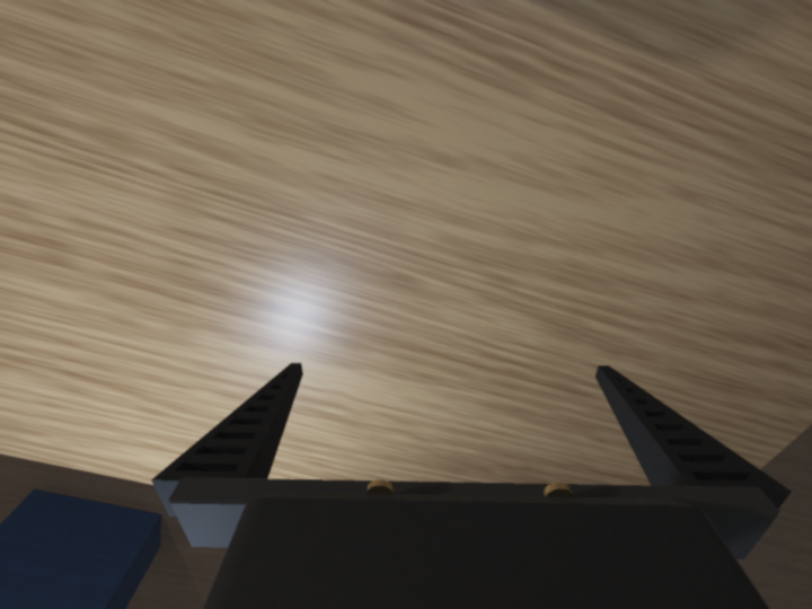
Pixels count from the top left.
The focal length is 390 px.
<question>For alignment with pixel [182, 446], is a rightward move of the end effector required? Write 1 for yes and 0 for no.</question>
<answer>0</answer>
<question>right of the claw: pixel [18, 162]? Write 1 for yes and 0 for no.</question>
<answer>0</answer>
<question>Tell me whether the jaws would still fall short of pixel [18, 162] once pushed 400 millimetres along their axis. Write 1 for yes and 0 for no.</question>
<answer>0</answer>
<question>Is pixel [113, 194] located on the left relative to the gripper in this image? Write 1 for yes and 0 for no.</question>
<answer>1</answer>
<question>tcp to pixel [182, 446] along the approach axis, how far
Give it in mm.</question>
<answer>161 millimetres.</answer>
